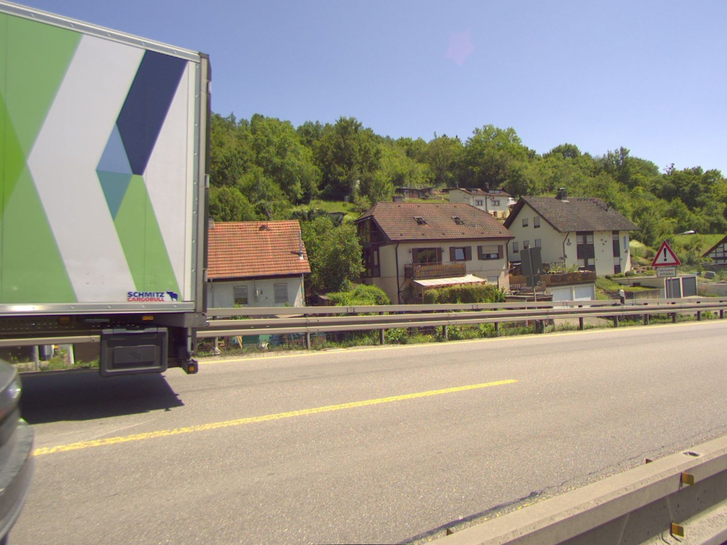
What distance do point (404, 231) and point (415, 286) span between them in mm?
4577

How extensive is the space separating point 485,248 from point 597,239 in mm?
23915

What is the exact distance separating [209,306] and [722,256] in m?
92.7

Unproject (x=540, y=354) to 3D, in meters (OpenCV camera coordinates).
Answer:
(3.59, 1.59, 9.03)

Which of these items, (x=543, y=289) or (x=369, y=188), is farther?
(x=369, y=188)

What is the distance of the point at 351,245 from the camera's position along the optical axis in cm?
3576

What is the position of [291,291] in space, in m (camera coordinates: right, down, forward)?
(-5.69, 1.42, 35.12)

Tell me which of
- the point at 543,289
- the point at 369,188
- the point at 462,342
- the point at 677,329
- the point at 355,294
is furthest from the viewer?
the point at 369,188

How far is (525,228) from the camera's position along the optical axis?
58.3 meters

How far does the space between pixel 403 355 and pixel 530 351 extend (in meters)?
2.75

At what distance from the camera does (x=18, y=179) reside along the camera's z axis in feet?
14.1

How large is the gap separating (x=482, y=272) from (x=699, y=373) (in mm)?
33991

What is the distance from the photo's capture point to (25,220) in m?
4.34

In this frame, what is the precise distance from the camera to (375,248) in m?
39.6

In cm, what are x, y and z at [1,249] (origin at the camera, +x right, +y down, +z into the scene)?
(-340, -21, 423)

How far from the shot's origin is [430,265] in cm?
3672

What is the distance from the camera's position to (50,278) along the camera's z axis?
4422 mm

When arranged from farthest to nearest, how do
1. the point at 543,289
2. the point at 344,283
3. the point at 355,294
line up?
the point at 543,289 > the point at 344,283 > the point at 355,294

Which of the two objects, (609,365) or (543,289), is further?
(543,289)

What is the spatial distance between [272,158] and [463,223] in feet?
123

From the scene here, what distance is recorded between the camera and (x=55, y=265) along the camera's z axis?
4.46 m

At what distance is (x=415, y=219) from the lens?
39989 millimetres

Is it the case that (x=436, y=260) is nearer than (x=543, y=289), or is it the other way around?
(x=436, y=260)
